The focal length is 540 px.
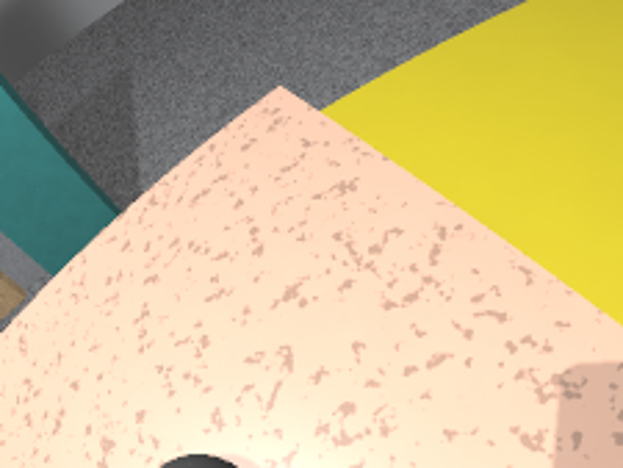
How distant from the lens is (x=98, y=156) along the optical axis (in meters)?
2.350

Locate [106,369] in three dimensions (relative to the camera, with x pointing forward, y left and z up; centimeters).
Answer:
(39.3, 16.5, -10.2)

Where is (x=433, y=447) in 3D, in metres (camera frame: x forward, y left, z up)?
(0.255, -0.060, -0.110)

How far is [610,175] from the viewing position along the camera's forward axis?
30.7 cm

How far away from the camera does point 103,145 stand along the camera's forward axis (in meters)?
2.395

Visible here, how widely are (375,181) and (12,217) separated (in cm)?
145.4

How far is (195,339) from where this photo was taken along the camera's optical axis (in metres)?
0.371

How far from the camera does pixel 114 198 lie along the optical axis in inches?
80.69

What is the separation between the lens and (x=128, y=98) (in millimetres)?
2606

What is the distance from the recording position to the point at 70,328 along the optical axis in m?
0.444

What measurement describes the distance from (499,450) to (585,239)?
137mm

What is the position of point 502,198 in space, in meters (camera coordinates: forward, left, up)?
(0.333, -0.124, 0.024)

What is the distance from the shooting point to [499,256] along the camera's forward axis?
30.7 centimetres

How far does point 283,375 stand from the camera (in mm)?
322
